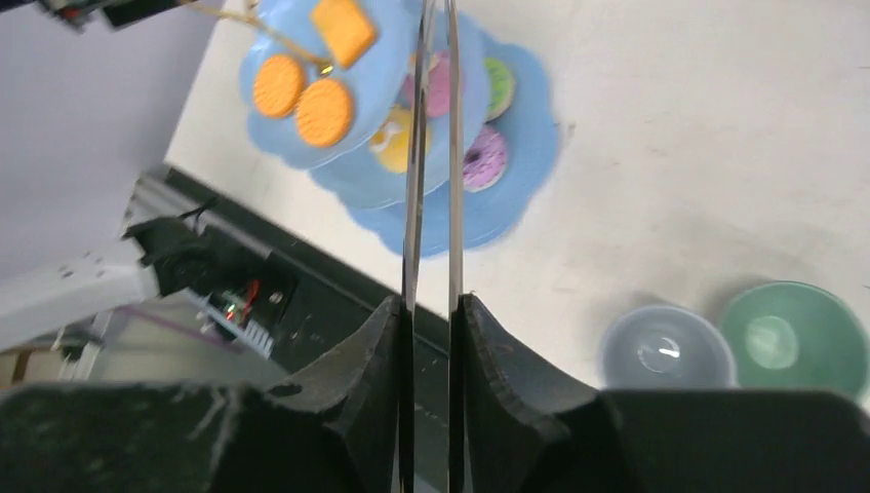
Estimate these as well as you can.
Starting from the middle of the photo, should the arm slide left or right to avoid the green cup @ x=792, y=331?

Left

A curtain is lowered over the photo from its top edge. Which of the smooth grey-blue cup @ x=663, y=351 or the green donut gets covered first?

The green donut

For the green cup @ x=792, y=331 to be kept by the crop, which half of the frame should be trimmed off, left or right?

Left

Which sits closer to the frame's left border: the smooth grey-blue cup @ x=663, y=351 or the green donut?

The green donut

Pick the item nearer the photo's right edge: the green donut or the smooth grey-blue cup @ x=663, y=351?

The smooth grey-blue cup

